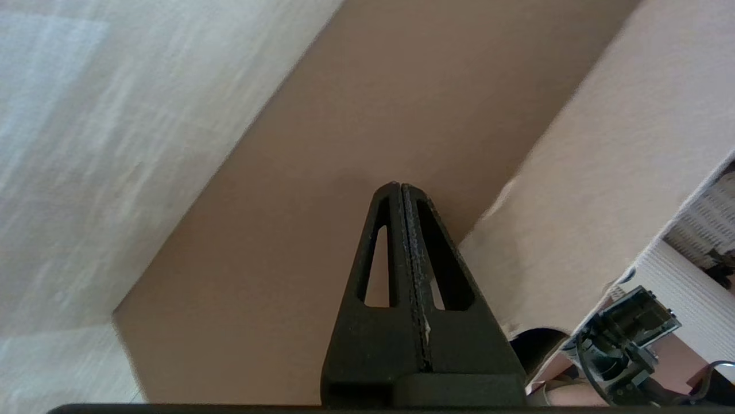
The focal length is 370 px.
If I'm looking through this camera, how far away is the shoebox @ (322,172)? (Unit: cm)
about 16.2 cm
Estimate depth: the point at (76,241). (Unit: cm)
about 16.2 cm
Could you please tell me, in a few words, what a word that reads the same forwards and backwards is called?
A palindrome
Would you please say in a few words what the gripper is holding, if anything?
Nothing; it appears empty.
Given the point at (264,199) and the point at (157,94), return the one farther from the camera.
the point at (264,199)
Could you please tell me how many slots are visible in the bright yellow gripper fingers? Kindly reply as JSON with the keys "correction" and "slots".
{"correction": "The gripper fingers are black, not bright yellow.", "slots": 2}
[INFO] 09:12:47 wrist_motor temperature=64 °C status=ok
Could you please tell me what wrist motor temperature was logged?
64 °C
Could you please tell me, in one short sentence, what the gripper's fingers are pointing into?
The fingers are pointing into an open cardboard box.
